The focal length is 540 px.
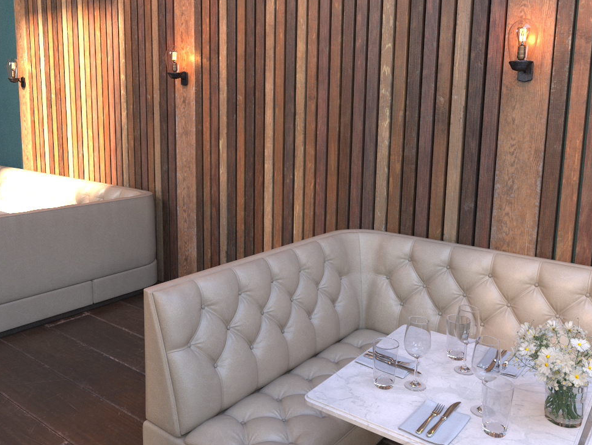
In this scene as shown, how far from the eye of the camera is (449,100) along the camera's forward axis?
10.4ft

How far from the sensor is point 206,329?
240 centimetres

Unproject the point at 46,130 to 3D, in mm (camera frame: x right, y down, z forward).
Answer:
(-2764, -1014, 5948)

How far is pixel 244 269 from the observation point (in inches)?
105

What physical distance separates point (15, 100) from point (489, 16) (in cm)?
561

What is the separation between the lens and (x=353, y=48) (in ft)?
11.4

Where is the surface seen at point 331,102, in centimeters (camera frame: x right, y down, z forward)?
(24, -82, 364)

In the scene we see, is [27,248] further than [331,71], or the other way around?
[27,248]

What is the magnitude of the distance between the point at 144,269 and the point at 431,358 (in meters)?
3.16

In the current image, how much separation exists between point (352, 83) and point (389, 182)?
70 cm

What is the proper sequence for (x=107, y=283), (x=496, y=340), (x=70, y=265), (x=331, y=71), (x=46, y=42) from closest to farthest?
(x=496, y=340) → (x=331, y=71) → (x=70, y=265) → (x=107, y=283) → (x=46, y=42)

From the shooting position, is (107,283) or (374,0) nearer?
(374,0)

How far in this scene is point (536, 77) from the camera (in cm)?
285

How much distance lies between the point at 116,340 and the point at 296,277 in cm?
164

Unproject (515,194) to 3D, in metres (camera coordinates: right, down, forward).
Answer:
(1.23, -0.15, 3.01)

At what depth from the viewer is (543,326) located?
2.77 meters

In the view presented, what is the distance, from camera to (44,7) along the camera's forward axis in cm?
562

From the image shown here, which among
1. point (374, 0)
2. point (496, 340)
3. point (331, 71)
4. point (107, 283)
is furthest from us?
point (107, 283)

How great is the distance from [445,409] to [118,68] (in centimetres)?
438

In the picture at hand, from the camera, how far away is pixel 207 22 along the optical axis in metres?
4.22

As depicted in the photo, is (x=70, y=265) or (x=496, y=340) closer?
(x=496, y=340)

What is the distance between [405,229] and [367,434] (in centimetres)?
135

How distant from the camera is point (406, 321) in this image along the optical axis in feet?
10.5
